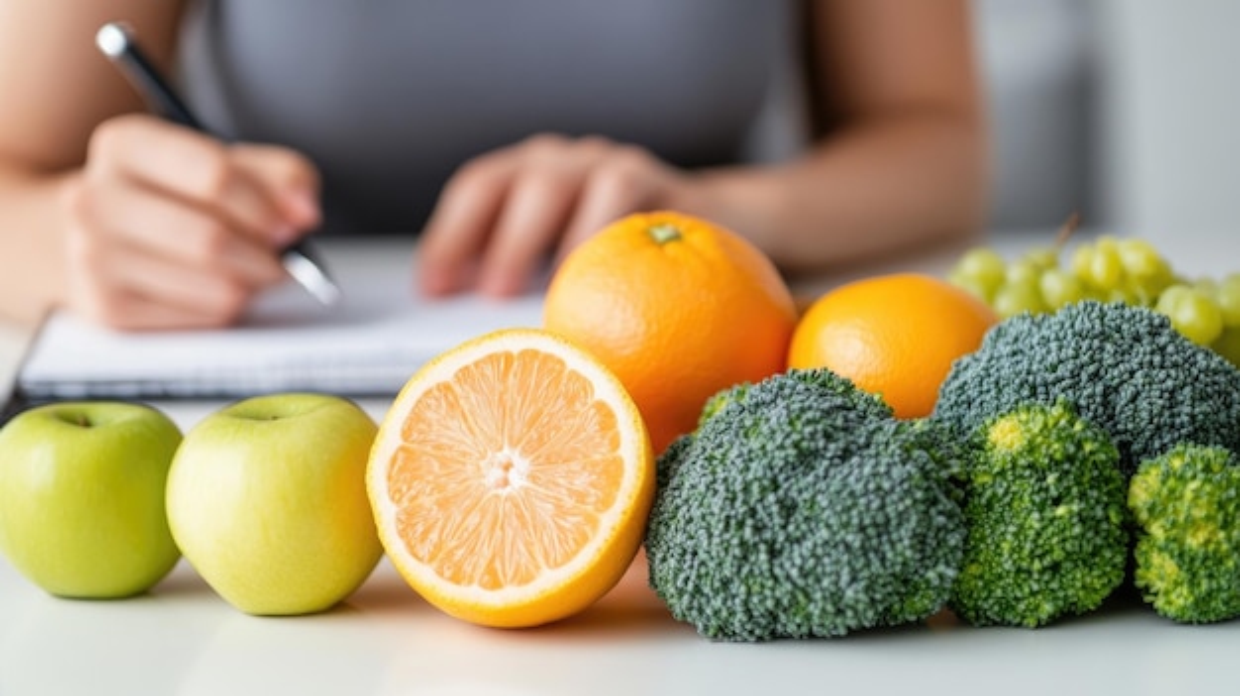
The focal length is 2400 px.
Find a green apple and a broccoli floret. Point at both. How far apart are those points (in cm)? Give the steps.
Green apple: at (278, 502), depth ≈ 63.5 cm
Broccoli floret: at (801, 516), depth ≈ 61.0 cm
Gap in the image plane ≈ 13.7 cm
Depth gap = 63.5 - 61.0 = 2.5 cm
Straight-line distance = √(gap in the image plane² + depth gap²) = √(13.7² + 2.5²) = 13.9 cm
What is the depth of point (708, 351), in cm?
70.1
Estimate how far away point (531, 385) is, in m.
0.648
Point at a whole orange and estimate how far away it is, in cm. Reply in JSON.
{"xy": [672, 312], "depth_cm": 69.7}
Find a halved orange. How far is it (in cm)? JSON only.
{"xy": [514, 480], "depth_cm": 63.8}
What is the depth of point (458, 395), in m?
0.649
